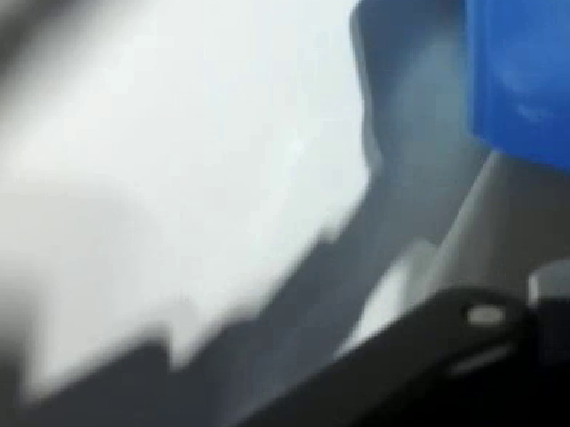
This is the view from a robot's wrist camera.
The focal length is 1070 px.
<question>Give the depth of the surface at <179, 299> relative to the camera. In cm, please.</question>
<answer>19.2 cm</answer>
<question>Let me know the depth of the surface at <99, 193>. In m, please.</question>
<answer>0.170 m</answer>
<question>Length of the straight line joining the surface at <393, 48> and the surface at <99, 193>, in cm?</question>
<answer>8.3 cm</answer>
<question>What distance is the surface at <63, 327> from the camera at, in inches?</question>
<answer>6.8 in</answer>
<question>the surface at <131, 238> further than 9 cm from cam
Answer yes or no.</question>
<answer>Yes</answer>
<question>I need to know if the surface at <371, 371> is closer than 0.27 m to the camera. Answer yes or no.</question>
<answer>Yes</answer>
